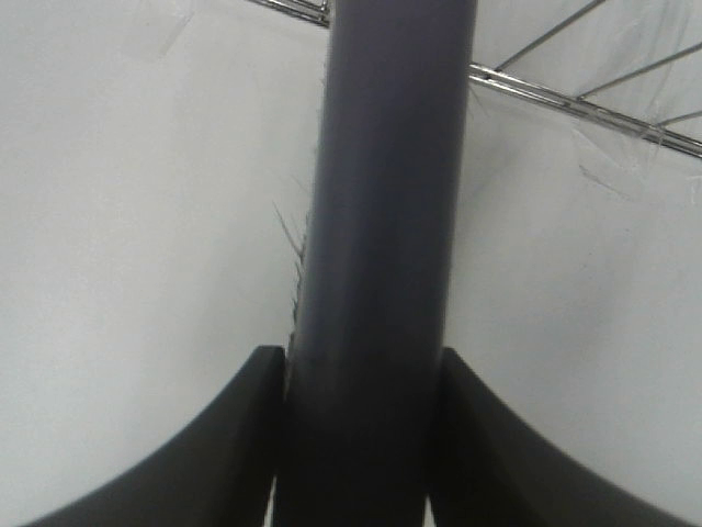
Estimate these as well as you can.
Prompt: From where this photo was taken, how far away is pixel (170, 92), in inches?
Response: Close to 8.0 in.

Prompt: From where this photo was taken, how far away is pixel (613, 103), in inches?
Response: Close to 9.1 in.

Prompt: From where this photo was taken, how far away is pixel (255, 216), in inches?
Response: Close to 8.4 in.

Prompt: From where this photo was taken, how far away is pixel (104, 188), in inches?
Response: Close to 8.0 in.

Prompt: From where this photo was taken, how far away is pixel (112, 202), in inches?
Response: Close to 8.0 in.

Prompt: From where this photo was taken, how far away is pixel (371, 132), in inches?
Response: Close to 3.8 in.

